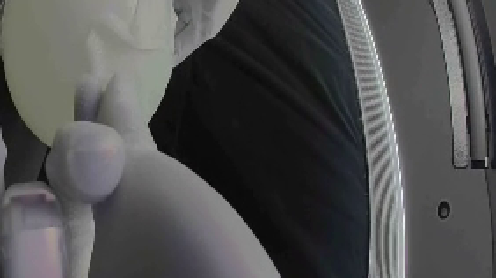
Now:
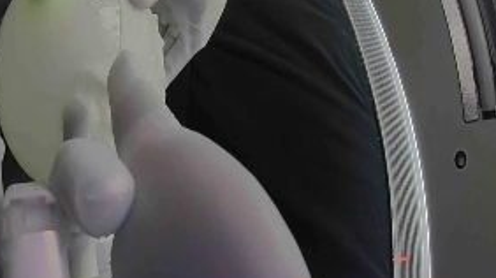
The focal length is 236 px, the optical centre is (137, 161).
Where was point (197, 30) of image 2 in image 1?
[209, 19]
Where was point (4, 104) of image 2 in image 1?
[12, 44]
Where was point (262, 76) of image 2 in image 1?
[259, 92]
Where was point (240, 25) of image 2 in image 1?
[243, 38]
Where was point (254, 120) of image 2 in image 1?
[245, 132]
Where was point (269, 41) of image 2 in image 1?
[270, 60]
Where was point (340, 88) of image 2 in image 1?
[332, 120]
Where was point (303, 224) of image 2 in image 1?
[282, 243]
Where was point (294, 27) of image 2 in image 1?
[296, 52]
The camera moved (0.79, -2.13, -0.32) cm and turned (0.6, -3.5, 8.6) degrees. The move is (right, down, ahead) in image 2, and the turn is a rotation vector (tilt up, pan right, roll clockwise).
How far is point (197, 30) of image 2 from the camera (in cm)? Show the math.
Match in image 1: (209, 19)
Lens distortion: too large to triangulate
Depth by eye: about 24.3 cm
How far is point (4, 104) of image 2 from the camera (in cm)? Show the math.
Match in image 1: (12, 44)
Lens distortion: too large to triangulate
Depth by eye: about 15.3 cm
